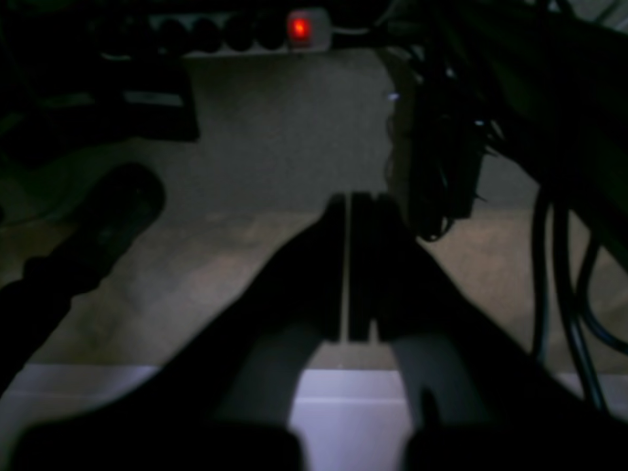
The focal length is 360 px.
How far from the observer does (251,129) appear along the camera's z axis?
0.588 meters

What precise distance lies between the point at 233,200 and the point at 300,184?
0.133 m

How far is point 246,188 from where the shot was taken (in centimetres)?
65.3

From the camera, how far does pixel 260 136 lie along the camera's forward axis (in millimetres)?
593

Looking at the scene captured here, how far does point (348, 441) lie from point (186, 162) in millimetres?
689

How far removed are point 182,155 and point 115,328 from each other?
555 millimetres

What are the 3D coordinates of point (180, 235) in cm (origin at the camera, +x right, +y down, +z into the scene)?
(-26.0, 0.1, 73.8)

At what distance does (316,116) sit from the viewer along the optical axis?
1.830 ft

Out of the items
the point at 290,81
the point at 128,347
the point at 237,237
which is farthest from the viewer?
the point at 128,347

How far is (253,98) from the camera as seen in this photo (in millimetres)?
557

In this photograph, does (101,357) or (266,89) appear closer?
(266,89)

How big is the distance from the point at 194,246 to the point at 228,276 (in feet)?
0.312

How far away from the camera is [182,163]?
0.643 m

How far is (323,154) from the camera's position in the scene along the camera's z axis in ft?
1.944

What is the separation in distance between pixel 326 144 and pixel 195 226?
0.311 metres

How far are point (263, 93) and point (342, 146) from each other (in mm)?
144

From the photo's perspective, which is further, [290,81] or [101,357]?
[101,357]

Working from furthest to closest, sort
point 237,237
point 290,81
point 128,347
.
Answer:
point 128,347 > point 237,237 > point 290,81

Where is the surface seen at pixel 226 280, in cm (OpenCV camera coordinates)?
(-18.7, 9.7, 79.5)

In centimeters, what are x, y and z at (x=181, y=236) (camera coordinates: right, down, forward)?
(-26.0, 0.2, 74.0)

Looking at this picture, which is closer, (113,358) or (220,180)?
(220,180)

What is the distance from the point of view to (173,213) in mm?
710

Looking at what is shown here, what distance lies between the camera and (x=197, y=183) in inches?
26.11
